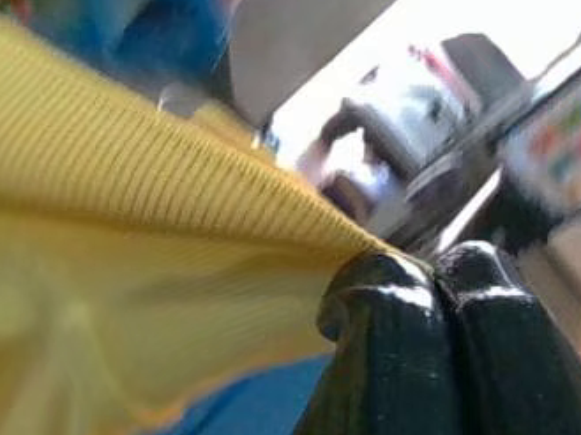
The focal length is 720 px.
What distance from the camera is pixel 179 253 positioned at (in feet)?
0.345

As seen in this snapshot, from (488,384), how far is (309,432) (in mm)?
17

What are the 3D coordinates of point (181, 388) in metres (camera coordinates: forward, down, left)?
(0.127, 0.030, 0.019)

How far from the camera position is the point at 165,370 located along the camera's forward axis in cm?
12.4

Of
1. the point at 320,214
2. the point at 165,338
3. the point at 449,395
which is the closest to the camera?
the point at 449,395

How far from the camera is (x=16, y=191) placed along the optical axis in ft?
0.350

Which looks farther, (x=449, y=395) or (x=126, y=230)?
(x=126, y=230)

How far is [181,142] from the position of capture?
0.096 metres

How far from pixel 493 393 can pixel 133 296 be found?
0.227 ft

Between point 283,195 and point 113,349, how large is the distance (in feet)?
0.162

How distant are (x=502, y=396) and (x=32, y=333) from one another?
9.1 cm

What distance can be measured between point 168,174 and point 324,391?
0.041 meters

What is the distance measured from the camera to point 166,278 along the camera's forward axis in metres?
0.111

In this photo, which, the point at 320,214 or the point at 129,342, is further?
the point at 129,342

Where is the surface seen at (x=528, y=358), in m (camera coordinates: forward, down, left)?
(0.064, 0.013, -0.022)

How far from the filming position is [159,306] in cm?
11.6

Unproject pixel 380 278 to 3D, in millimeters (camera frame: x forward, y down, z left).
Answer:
(80, 7, -10)

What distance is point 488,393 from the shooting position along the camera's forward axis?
6.3cm

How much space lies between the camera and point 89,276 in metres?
0.117

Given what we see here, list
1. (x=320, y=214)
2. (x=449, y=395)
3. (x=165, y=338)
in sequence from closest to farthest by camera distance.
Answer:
(x=449, y=395), (x=320, y=214), (x=165, y=338)

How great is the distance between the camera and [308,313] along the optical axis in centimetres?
10.7
